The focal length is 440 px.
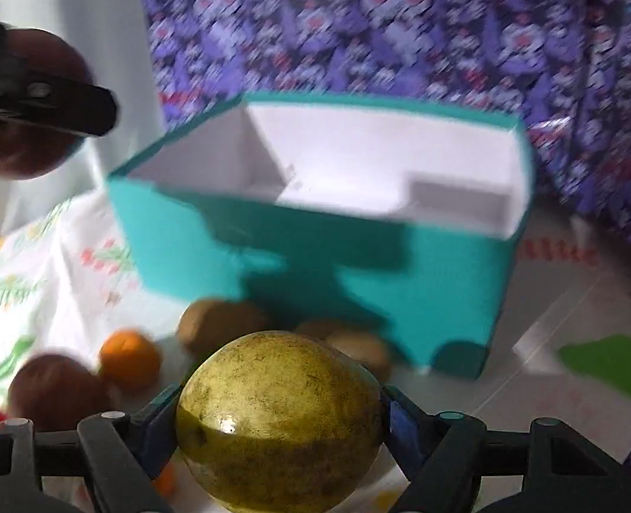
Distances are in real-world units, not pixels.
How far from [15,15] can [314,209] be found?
1.433 feet

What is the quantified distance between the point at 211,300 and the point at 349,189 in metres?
0.23

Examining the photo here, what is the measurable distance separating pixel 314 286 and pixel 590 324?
0.22 metres

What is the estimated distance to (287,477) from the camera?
9.8 cm

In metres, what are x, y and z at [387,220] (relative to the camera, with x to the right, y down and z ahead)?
(0.037, -0.019, 0.227)

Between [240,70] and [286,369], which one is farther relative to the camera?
[240,70]

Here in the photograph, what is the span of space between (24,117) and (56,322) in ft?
0.91

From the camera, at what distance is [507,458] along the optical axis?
8.1cm

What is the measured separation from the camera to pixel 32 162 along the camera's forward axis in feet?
0.49

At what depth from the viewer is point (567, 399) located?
0.25 m

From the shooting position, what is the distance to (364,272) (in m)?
0.25

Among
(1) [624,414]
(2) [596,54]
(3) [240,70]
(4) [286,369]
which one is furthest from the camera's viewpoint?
(3) [240,70]

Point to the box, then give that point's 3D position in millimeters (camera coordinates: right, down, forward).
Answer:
(322, 268), at (4, 7, 264)

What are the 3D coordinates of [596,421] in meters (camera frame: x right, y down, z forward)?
(0.186, 0.102, 0.232)

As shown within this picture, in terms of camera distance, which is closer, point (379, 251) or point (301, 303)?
point (379, 251)

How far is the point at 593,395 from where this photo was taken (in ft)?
0.81

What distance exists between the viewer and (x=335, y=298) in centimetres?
27.4

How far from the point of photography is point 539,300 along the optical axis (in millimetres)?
326
